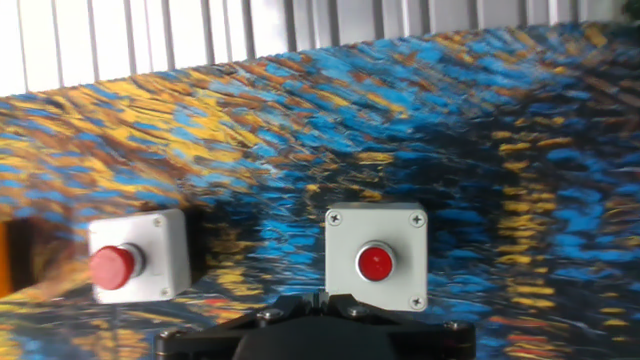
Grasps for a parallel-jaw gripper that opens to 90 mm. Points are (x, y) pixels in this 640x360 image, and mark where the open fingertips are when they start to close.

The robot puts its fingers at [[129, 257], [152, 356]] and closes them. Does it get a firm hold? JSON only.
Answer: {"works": false, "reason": "finger_hits_object"}

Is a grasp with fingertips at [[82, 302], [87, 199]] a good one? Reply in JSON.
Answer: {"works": false, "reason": "slips"}

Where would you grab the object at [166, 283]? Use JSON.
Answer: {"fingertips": [[117, 211], [138, 310]]}

